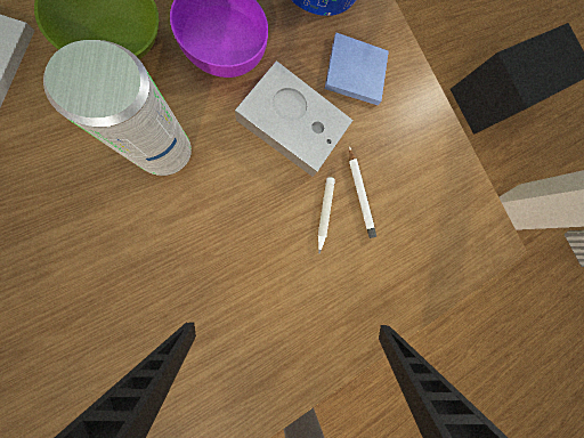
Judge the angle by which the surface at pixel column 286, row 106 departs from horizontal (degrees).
About 0 deg

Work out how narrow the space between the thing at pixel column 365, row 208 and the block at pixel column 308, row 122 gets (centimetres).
About 2 centimetres

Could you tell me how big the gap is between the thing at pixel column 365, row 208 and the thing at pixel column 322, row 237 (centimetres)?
About 3 centimetres

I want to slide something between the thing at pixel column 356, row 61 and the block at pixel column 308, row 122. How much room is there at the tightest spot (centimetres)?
About 3 centimetres

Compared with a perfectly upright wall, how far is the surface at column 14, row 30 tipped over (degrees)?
About 90 deg

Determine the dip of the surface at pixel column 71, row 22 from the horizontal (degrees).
About 41 deg

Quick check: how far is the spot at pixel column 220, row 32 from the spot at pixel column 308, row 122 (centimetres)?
About 17 centimetres

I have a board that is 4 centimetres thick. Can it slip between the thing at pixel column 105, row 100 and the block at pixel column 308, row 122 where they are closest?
Yes

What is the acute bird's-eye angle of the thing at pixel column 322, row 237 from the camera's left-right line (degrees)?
About 80 deg

